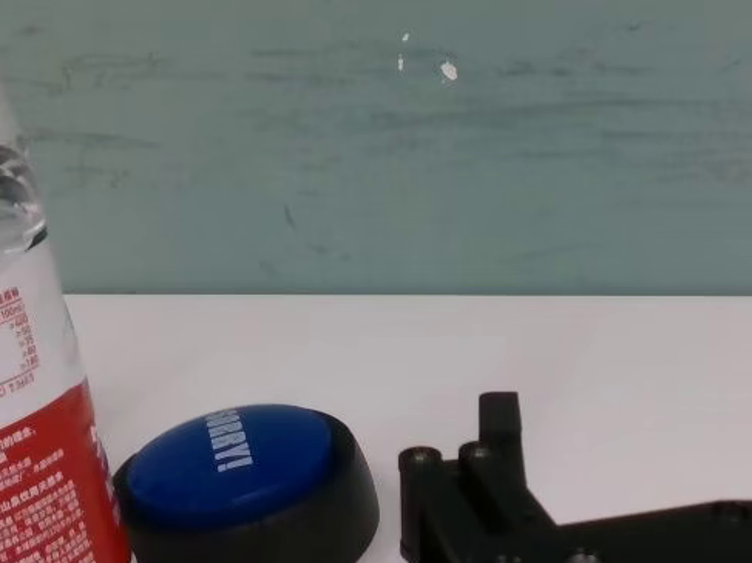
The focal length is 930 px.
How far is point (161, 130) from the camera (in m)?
0.537
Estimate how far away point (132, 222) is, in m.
0.566
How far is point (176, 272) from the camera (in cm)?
57.0
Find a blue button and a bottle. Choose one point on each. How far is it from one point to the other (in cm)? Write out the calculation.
Blue button: at (232, 466), depth ≈ 28.5 cm
Bottle: at (47, 556), depth ≈ 21.5 cm
Offset in the image plane ≈ 2.5 cm
Depth offset = 28.5 - 21.5 = 7.0 cm
Total distance = √(offset in the image plane² + depth offset²) = √(2.5² + 7.0²) = 7.4 cm
